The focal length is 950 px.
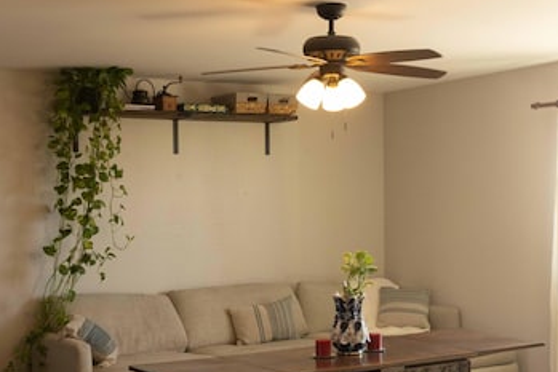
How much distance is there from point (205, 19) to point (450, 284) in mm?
3381

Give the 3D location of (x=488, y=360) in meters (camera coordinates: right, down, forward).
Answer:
(1.47, 1.22, 6.58)

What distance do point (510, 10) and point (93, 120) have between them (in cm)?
294

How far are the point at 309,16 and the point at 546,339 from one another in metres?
3.11

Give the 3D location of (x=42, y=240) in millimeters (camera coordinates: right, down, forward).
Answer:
(-1591, 367, 6410)

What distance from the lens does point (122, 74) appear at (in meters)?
6.40

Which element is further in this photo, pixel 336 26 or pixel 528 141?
pixel 528 141

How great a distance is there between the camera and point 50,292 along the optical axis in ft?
21.1

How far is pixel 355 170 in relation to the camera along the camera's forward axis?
25.7 ft

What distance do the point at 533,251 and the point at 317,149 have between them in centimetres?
196

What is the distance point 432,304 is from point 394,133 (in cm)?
145

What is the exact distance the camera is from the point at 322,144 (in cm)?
768

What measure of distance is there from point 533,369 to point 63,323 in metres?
3.29

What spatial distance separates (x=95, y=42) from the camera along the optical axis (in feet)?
17.8

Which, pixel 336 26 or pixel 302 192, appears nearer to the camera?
pixel 336 26

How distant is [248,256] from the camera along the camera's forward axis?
7.30 metres

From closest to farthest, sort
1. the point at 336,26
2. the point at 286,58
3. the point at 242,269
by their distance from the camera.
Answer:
the point at 336,26 → the point at 286,58 → the point at 242,269

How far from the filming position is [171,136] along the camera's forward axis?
6955 mm

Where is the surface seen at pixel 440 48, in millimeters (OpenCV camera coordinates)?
(983, -834, 5818)

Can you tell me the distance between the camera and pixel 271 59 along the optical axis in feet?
20.4

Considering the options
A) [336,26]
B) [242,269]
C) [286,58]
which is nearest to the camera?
[336,26]

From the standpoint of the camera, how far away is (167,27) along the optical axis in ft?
16.5
